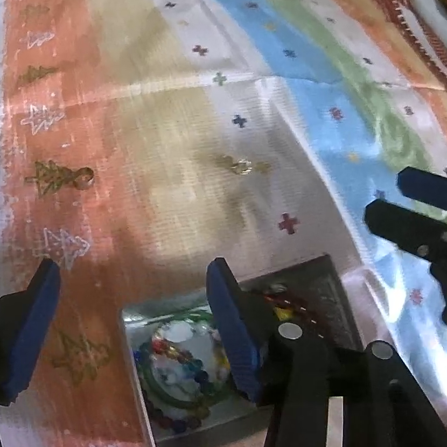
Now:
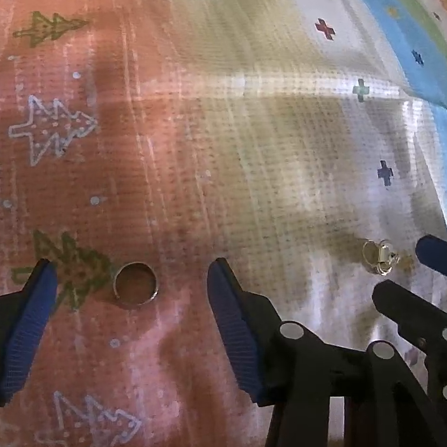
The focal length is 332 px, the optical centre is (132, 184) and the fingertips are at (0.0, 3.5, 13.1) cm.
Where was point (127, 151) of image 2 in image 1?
[80, 125]
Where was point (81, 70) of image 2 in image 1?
[55, 91]
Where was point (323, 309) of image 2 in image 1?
[197, 192]
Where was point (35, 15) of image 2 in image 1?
[29, 67]
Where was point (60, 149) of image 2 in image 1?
[47, 126]
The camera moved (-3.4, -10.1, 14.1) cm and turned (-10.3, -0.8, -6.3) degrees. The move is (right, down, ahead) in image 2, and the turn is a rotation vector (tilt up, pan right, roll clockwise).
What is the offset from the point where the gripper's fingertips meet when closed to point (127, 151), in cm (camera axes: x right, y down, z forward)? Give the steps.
Match in image 1: (80, 125)
Lens distortion: small
Corrected for the turn = (80, 125) rotated by (10.3, 0.8, 6.3) degrees = (93, 55)
Disparity in y = 55 - 151 = -96 px
Pixels from centre = 55 - 184 = -129 px
Depth = (focal length × move down - pixels from centre × move ahead) / disparity = (332 × (-10.1) - (-129) × 14.1) / (-96) = (-3353.2 - (-1818.9)) / (-96) = -1534.3 / (-96) = 16.0 cm
Right of the camera = (x - centre x) × depth / focal length = (127 - 132) × 16.0 / 332 = -0.2 cm
Down from the camera = (y - centre y) × depth / focal length = (151 - 184) × 16.0 / 332 = -1.6 cm
From the fingertips = (right, down, depth) - fingertips = (-0.2, -1.6, 16.0) - (0.0, 3.5, 13.1) = (-0.2, -5.1, 2.9) cm
Between the fingers? no
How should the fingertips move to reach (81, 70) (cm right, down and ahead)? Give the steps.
Match in image 1: (55, 91)
Lens distortion: small
Corrected for the turn = (55, 91) rotated by (10.3, 0.8, 6.3) degrees = (69, 14)
Disparity in y = 14 - 70 = -56 px
Pixels from centre = 14 - 184 = -170 px
Depth = (focal length × move down - pixels from centre × move ahead) / disparity = (332 × (-10.1) - (-170) × 14.1) / (-56) = (-3353.2 - (-2397)) / (-56) = -956.2 / (-56) = 17.1 cm
Right of the camera ≈ -2.7 cm
Down from the camera ≈ -6.2 cm
From the fingertips = (right, down, depth) - fingertips = (-2.7, -6.2, 17.1) - (0.0, 3.5, 13.1) = (-2.7, -9.7, 4.0) cm
Between the fingers? no
